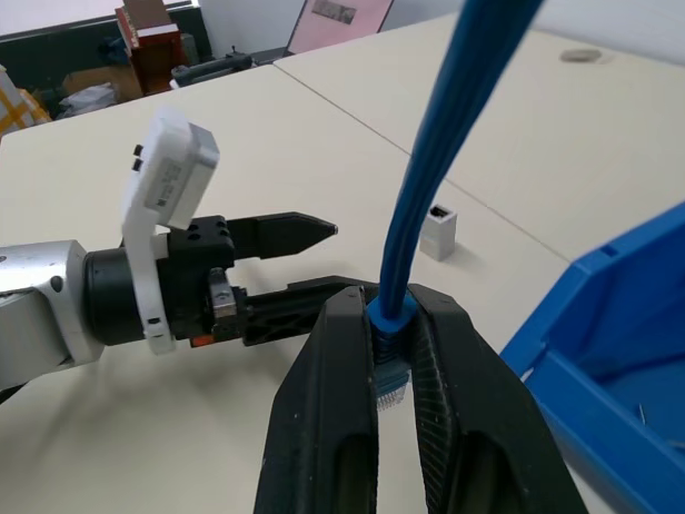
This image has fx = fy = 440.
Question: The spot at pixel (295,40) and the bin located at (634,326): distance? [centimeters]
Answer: 120.8cm

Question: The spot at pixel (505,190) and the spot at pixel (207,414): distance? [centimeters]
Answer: 28.8cm

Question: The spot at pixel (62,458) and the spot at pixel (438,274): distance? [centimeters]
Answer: 24.7cm

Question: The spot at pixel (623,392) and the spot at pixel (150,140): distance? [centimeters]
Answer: 24.8cm

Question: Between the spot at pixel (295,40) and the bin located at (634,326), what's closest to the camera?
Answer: the bin located at (634,326)

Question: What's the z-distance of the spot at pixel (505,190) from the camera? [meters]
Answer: 0.373m

